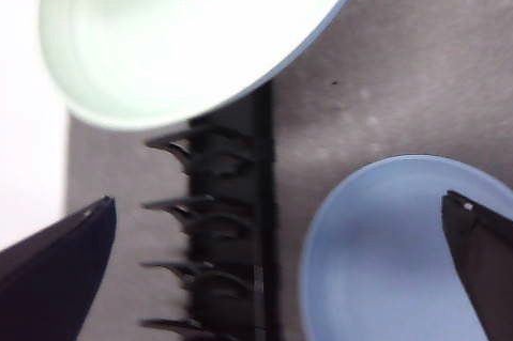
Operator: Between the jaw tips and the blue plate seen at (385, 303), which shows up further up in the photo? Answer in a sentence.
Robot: The jaw tips are further up in the photo.
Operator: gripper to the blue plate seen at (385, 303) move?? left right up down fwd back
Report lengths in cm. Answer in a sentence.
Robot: Along the gripper's own axes, the blue plate seen at (385, 303) is offset from the fingertips by 8.0 cm to the right, 19.5 cm down and 18.2 cm forward.
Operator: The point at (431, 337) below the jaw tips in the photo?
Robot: Yes.
